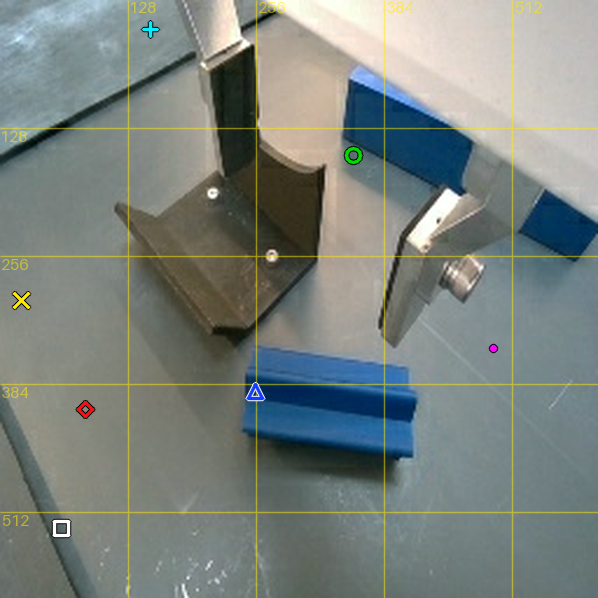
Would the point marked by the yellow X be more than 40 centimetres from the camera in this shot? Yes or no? no
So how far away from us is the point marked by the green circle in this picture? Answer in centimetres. 36.6 centimetres
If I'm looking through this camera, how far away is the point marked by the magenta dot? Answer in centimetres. 27.0 centimetres
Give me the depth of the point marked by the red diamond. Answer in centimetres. 24.3 centimetres
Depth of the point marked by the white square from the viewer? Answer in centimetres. 21.1 centimetres
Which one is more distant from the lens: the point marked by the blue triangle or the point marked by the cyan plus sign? the point marked by the cyan plus sign
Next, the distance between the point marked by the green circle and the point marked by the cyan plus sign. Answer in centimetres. 25.7 centimetres
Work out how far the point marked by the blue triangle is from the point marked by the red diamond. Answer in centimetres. 12.2 centimetres
